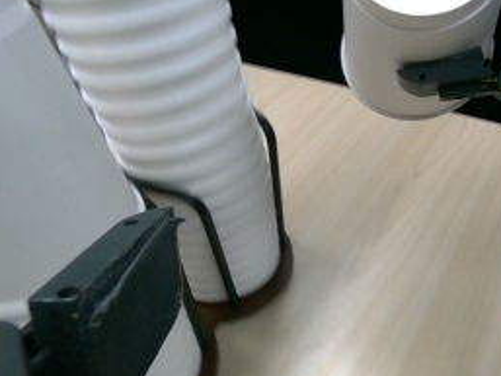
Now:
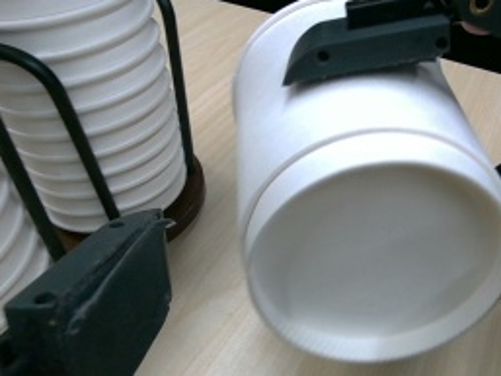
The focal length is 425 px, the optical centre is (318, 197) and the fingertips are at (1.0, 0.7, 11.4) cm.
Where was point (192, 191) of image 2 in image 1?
[284, 266]
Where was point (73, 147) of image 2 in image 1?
[209, 247]
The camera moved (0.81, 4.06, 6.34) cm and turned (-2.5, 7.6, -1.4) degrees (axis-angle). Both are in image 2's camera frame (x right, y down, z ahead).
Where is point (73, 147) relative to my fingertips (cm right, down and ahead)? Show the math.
Same point in image 1: (209, 247)
Lens distortion: small
Corrected for the turn = (209, 247) rotated by (2.5, -7.6, 1.4) degrees = (146, 227)
Parallax in y = 227 - 147 = 80 px
Pixels from centre = 227 - 197 = 30 px
Depth = (focal length * move down - pixels from centre * move ahead) / parallax = (425 * 4.06 - 30 * 6.34) / 80 = (1725.5 - 190.2) / 80 = 1535.3 / 80 = 19.2 cm
Right of the camera = (x - centre x) * depth / focal length = (73 - 318) * 19.2 / 425 = -11.1 cm
Down from the camera = (y - centre y) * depth / focal length = (147 - 197) * 19.2 / 425 = -2.3 cm
Offset = (right, down, depth) - fingertips = (-11.1, -2.3, 19.2) - (1.0, 0.7, 11.4) = (-12.1, -3.0, 7.8) cm
Between the fingers? no
